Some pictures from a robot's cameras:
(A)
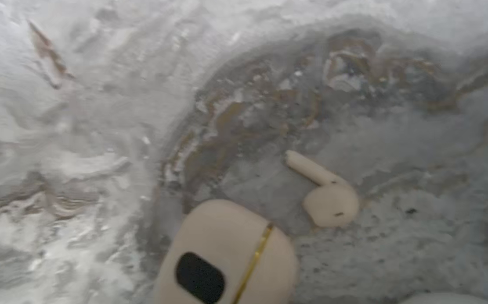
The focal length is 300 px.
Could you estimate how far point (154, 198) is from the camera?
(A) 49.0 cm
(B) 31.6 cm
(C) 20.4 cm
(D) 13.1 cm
D

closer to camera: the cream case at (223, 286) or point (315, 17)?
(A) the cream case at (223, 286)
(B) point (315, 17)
A

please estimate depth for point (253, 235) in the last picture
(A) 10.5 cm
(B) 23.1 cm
A

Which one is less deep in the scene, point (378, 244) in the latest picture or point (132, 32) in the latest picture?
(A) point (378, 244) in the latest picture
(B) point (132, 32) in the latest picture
A

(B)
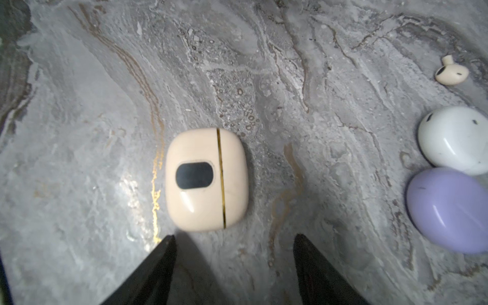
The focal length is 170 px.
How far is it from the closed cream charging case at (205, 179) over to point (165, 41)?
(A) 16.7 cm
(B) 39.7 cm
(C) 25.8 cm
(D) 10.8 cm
D

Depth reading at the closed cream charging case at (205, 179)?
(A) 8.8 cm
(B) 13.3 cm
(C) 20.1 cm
A

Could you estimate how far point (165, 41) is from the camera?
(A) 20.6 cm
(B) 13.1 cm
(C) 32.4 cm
B

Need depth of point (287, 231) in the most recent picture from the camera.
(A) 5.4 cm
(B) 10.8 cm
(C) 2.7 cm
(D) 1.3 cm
B

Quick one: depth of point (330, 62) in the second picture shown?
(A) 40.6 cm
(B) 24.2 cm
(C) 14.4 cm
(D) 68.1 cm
C

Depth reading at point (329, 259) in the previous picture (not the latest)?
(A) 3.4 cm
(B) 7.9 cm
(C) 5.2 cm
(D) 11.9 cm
D

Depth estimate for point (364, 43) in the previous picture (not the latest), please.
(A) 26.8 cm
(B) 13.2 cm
B

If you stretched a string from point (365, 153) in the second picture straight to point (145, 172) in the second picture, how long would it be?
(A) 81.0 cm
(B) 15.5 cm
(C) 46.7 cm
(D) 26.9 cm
B

